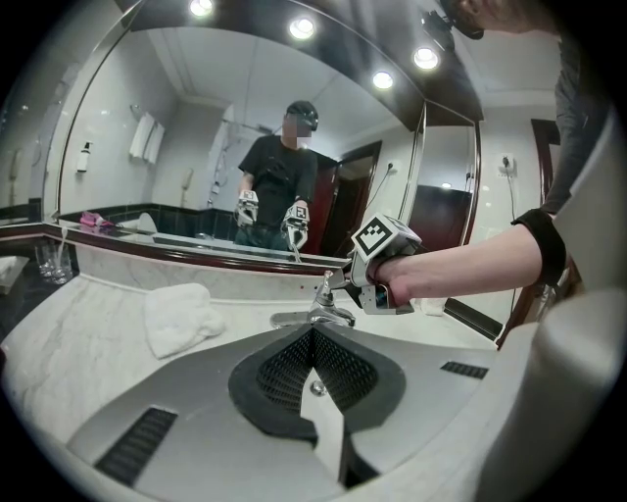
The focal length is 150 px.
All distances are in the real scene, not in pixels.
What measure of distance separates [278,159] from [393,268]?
99.8cm

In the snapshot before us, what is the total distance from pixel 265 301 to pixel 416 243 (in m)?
0.414

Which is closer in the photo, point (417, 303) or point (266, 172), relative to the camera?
point (417, 303)

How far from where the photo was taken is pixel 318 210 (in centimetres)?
189.4

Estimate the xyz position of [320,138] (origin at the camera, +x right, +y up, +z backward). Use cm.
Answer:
(13.6, 144.7, -165.6)

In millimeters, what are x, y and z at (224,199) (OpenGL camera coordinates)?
(-1219, 713, -1870)

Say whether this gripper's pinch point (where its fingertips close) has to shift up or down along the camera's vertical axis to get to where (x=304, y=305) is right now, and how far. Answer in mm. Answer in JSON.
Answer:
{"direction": "down", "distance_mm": 131}

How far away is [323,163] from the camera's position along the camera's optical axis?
67.53 inches

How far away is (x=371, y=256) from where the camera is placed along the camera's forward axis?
0.682 feet

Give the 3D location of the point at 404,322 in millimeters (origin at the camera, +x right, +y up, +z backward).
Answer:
(365, -284, -484)

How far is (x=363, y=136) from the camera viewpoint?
4.444ft

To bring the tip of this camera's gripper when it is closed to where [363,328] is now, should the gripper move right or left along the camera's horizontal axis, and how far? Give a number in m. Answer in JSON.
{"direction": "right", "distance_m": 0.159}

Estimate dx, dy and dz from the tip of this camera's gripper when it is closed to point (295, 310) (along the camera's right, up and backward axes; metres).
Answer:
(-0.054, -0.133, -0.320)

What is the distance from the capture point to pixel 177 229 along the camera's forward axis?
1322 mm

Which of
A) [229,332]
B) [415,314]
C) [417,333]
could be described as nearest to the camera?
[229,332]

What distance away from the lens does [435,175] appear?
77.1 centimetres

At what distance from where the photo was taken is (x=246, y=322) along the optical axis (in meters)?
0.328

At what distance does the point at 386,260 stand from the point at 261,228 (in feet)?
3.042

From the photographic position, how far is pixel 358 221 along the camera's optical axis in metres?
1.347

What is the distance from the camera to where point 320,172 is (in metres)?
1.735

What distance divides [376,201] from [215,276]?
1237 millimetres

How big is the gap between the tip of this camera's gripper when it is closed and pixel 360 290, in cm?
17.1

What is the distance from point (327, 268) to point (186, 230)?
1746 millimetres

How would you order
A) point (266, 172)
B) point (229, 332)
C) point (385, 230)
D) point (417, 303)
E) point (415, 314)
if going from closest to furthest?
point (385, 230) → point (229, 332) → point (415, 314) → point (417, 303) → point (266, 172)

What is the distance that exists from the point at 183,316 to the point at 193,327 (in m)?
0.034

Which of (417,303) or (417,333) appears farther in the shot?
(417,303)

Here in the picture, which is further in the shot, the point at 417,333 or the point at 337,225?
the point at 337,225
